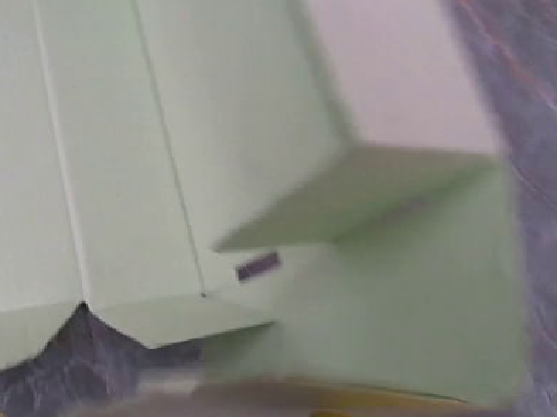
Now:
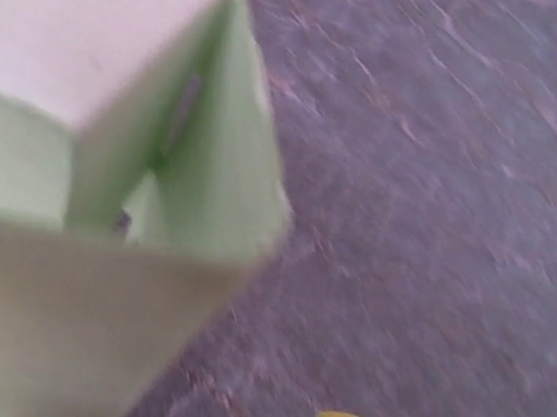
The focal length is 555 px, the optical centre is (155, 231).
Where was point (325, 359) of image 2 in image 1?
out of view
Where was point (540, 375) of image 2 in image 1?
out of view
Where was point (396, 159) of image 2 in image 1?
out of view
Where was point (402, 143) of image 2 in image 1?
out of view
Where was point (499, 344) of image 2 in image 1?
out of view
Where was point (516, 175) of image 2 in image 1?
out of view
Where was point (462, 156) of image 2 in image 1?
out of view
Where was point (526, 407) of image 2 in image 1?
out of view
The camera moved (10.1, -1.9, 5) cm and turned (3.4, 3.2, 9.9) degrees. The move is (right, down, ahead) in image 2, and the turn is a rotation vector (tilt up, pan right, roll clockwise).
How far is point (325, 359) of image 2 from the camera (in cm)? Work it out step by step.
In image 1: out of view, so can't triangulate
Depth ≈ 16.7 cm
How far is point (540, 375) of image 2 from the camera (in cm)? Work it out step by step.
In image 1: out of view, so can't triangulate
Depth ≈ 18.1 cm
